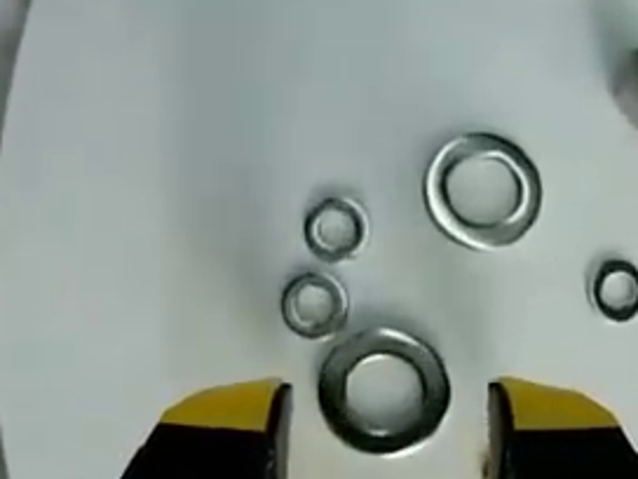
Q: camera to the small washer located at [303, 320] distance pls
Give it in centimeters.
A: Approx. 13.9 cm
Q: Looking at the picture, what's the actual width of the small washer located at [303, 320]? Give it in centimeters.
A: Approx. 1.9 cm
